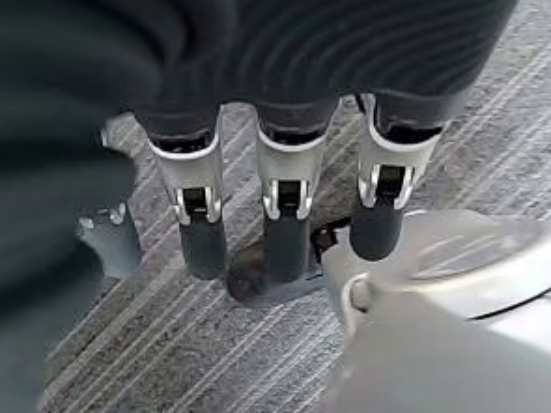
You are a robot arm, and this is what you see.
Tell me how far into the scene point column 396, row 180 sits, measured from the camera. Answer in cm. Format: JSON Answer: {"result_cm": 17.8}
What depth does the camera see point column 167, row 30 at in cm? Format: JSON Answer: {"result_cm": 6.8}
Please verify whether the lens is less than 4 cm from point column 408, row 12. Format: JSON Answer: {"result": false}
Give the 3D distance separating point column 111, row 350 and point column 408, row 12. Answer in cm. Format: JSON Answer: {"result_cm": 54.6}
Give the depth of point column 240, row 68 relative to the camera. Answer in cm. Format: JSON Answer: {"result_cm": 8.9}
